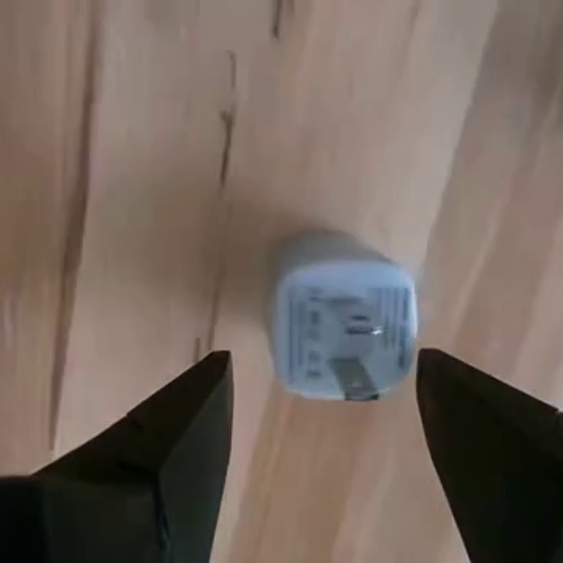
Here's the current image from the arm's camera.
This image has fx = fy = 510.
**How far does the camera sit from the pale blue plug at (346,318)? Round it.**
Roughly 11 centimetres.

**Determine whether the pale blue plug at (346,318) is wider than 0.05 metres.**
No.

